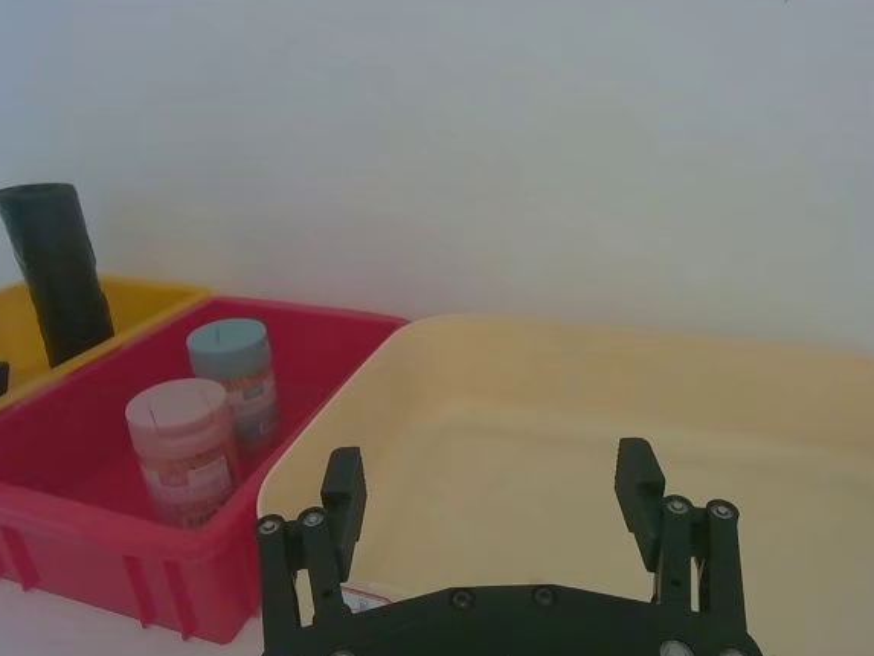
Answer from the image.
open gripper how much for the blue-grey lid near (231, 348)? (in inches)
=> approx. 1.8 in
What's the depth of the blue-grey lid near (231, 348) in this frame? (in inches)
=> approx. 14.5 in
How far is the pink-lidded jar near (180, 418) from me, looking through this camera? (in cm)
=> approx. 29.8 cm
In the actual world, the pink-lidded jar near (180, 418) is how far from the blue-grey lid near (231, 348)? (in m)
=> approx. 0.079 m
